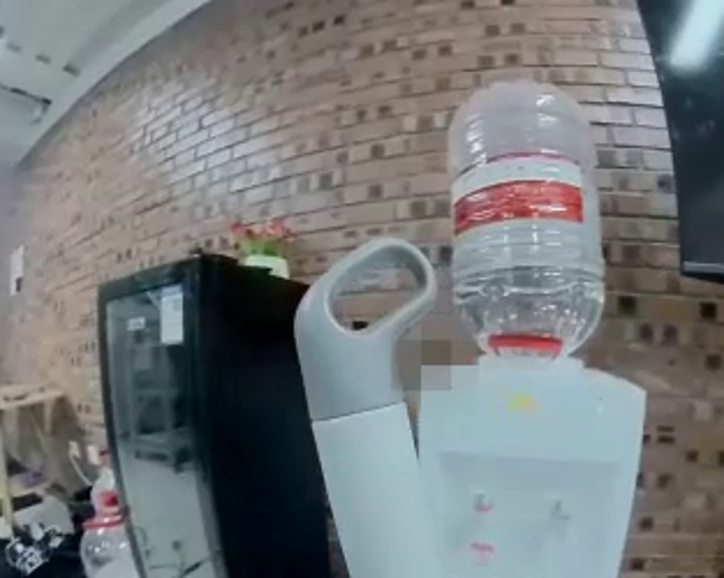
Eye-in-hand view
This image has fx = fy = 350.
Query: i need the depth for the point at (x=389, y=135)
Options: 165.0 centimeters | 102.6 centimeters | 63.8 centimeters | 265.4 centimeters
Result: 102.6 centimeters
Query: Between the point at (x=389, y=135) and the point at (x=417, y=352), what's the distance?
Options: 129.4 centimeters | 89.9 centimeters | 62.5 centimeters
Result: 62.5 centimeters
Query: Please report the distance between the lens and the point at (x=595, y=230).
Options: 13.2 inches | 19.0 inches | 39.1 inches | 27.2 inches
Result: 19.0 inches
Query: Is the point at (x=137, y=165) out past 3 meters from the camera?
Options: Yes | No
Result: No
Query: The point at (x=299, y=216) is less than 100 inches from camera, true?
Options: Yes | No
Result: Yes
